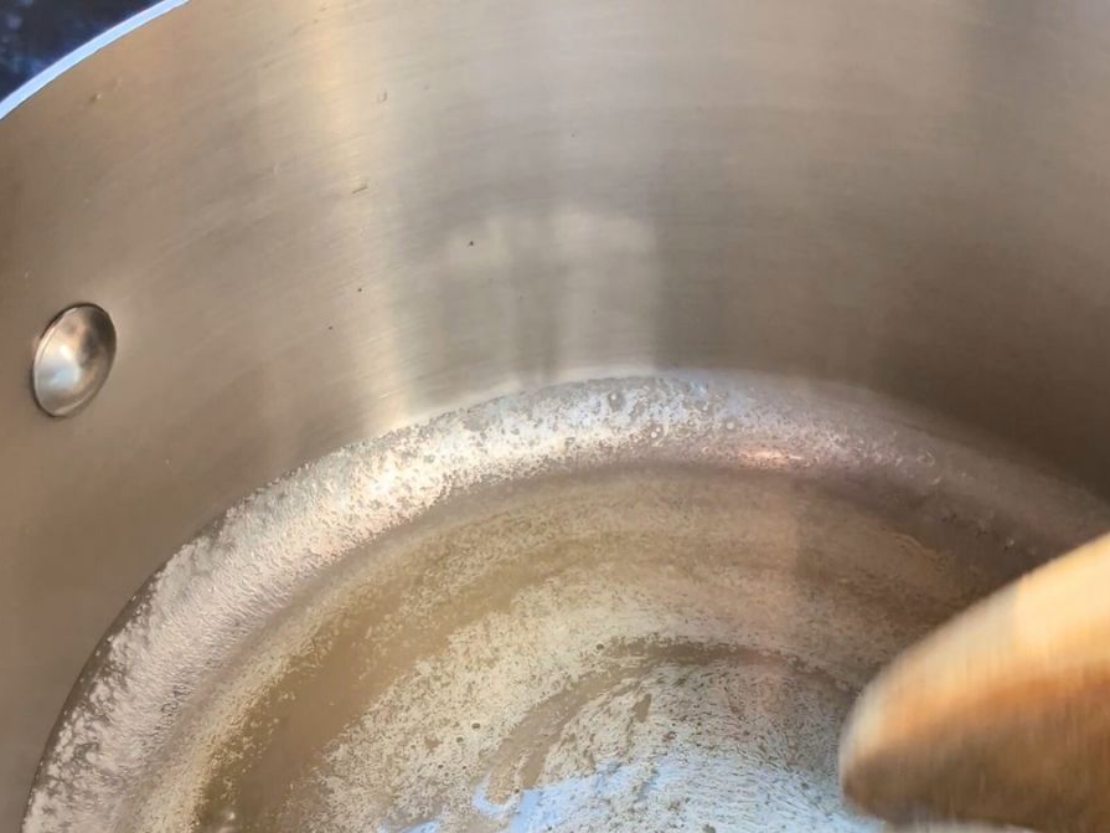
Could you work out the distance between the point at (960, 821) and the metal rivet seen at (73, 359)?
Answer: approximately 11.0 centimeters
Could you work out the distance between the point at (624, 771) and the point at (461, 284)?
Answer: approximately 6.6 centimeters
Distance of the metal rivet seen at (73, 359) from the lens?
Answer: approximately 26.4 centimeters
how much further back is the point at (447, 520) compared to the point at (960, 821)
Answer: approximately 4.8 centimeters
